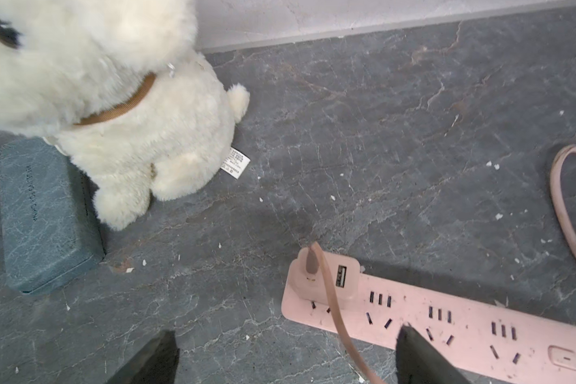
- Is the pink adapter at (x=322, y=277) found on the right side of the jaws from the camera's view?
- Yes
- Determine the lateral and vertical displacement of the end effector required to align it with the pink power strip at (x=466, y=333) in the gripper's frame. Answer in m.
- Right 0.128 m, down 0.080 m
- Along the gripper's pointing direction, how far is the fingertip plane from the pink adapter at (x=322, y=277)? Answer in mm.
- 67 mm
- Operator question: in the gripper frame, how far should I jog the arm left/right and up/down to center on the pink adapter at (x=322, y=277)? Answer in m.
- Right 0.024 m, down 0.032 m
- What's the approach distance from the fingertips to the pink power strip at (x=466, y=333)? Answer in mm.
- 67 mm
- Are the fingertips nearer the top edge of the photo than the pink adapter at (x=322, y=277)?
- No
